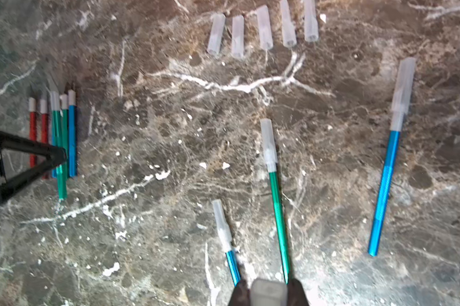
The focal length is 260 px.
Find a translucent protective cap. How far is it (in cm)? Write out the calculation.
Pixel: (266, 125)
Edge pixels: (265, 119), (272, 172)
Size in the image = √((272 − 265)² + (172 − 119)²) = 53 px
True size ≈ 4.7 cm
Distance from the camera = focal length × true size ÷ size in the image = 260 × 4.7 ÷ 53 = 23.1 cm
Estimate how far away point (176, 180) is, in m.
0.295
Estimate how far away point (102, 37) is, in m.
0.364
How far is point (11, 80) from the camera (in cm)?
45.0
